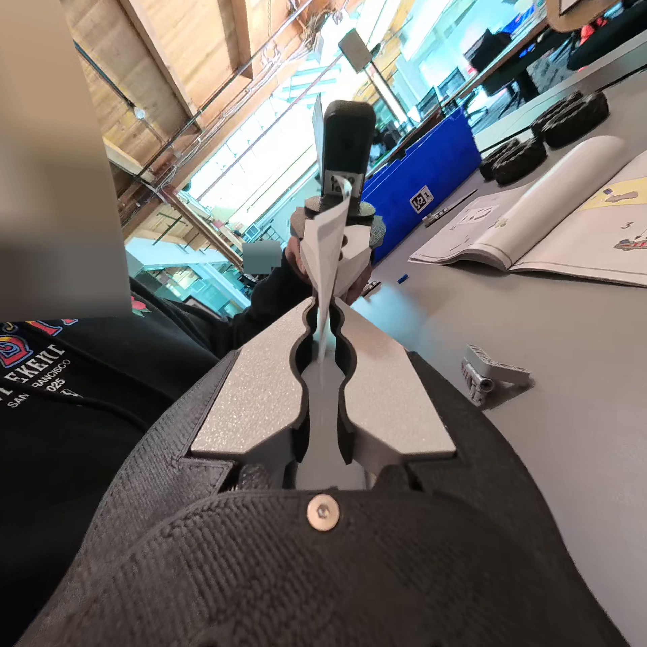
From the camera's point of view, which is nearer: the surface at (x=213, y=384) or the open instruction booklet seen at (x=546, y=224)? surface at (x=213, y=384)
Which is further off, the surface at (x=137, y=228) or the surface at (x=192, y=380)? surface at (x=137, y=228)
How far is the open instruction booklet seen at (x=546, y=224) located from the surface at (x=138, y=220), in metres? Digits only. 5.849
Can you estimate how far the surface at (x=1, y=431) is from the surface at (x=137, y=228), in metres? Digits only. 5.786
